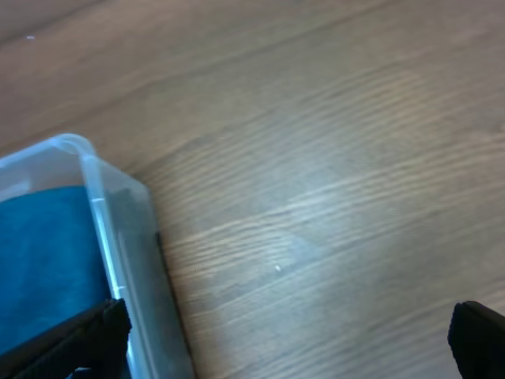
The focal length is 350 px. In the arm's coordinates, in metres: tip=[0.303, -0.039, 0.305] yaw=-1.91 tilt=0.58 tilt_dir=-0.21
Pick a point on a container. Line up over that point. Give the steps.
Container: pixel (58, 164)
Spot straight below the gripper: (314, 261)
Offset right in the image ≈ -0.258 m
Offset up in the image ≈ 0.100 m
Image right, in the arm's axes = (cos(yaw), sin(yaw)) = (cos(-1.91), sin(-1.91)) = (-0.333, -0.943)
Image up, in the arm's axes = (-sin(yaw), cos(yaw)) = (0.943, -0.333)
Move = offset right × image right + offset up × image up = -0.258 × (-0.333, -0.943) + 0.100 × (0.943, -0.333) = (0.180, 0.210) m
Target = tip + move = (0.303, -0.039) + (0.180, 0.210) = (0.483, 0.171) m
Length of the move = √(0.180² + 0.210²) = 0.277 m
Lined up already (within 0.02 m)? 0.277 ≥ 0.02, so no
